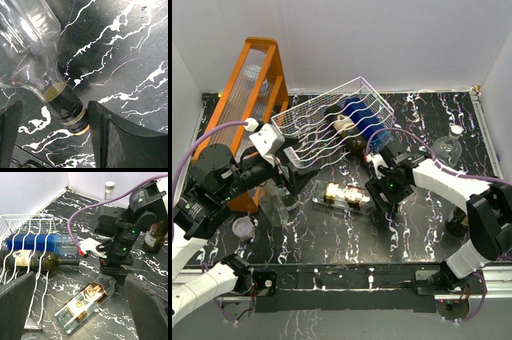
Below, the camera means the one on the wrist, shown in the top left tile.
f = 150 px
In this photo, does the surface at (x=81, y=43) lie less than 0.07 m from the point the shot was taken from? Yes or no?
no

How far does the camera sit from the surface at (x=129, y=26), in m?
0.138

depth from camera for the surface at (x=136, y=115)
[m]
0.197

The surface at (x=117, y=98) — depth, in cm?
18.3

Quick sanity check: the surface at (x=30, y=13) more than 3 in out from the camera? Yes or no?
yes

